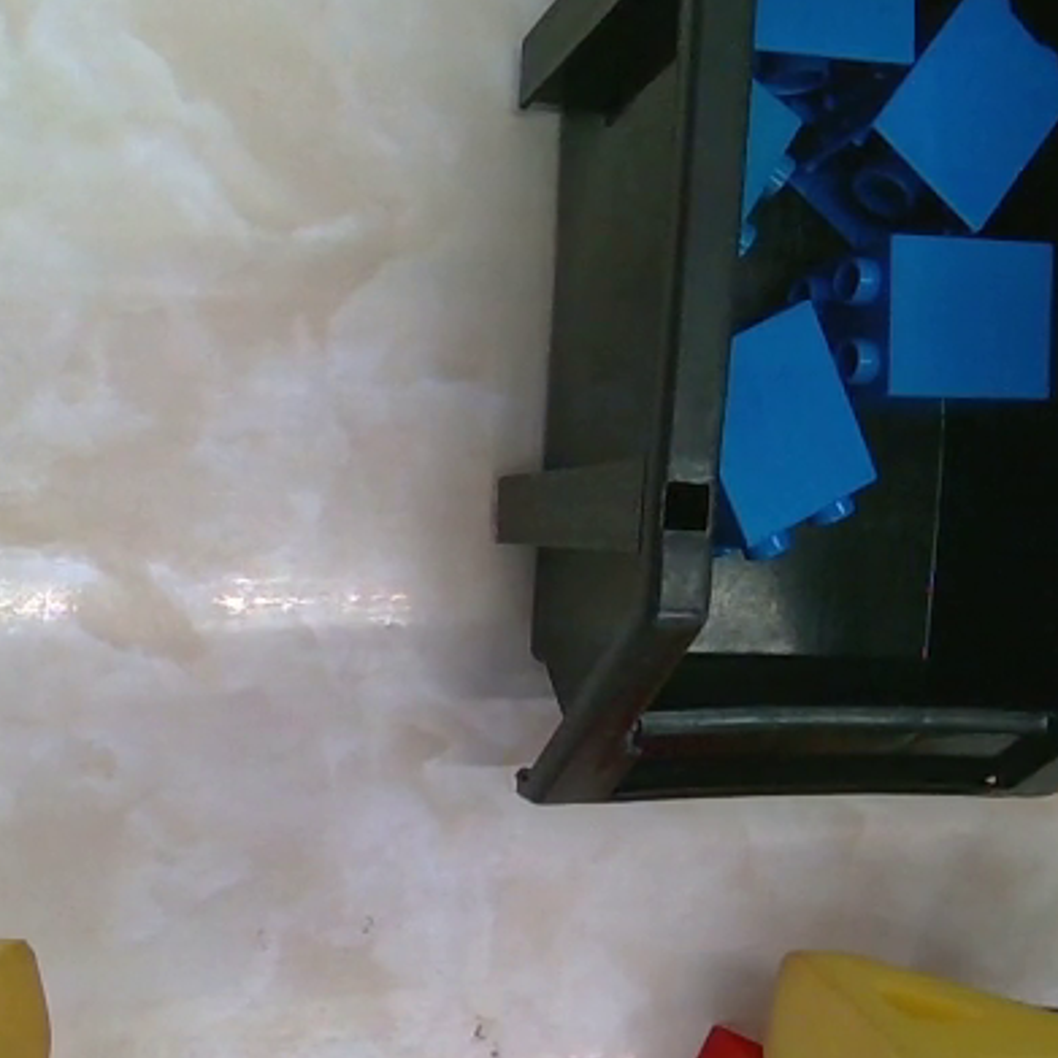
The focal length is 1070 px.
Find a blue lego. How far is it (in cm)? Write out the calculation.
Location: (799, 461)
Opposite edges: (741, 333), (812, 520)
Apparent span = sqrt((812 - 741)^2 + (520 - 333)^2) = 200 px
Real span ≈ 3.9 cm
Distance = focal length * real span / apparent span = 1070 * 3.9 / 200 = 20.9 cm
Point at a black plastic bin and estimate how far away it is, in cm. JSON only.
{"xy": [1051, 575], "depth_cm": 21.9}
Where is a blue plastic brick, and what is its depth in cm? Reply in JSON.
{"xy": [986, 96], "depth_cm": 20.8}
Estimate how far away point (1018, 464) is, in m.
0.227
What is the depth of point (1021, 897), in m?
0.267
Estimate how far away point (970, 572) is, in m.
0.241
